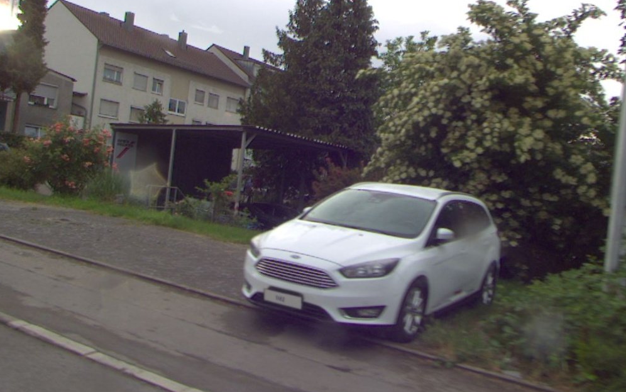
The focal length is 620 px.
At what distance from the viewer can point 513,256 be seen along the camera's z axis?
11.5 meters

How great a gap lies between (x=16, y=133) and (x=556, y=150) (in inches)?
1203

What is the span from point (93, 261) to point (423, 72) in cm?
718

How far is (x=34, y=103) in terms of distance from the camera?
3917 cm

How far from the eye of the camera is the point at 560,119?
1042 cm

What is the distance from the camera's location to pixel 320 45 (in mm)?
29869

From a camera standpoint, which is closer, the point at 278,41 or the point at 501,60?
the point at 501,60

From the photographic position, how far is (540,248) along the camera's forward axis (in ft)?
40.5

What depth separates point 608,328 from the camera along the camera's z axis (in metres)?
5.16

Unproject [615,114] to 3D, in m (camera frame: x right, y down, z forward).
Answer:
(5.55, -1.43, 11.20)

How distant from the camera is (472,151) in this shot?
10.5m

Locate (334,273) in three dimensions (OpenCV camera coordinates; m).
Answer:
(0.19, 0.65, 5.48)

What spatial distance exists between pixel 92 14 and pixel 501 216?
48.3 meters

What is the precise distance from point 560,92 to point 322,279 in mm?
6913

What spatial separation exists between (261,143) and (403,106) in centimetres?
1590

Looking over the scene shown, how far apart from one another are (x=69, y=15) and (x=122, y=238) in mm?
43689

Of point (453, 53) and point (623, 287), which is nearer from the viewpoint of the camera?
point (623, 287)

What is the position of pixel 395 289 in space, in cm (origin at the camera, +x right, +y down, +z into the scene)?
(73, 79, 554)

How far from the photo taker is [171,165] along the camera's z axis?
25.0 m

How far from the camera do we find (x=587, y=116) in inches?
382

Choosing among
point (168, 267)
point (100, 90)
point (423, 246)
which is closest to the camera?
point (423, 246)

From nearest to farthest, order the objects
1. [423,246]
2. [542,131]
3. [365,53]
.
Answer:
1. [423,246]
2. [542,131]
3. [365,53]

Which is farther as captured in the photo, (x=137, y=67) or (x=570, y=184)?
(x=137, y=67)
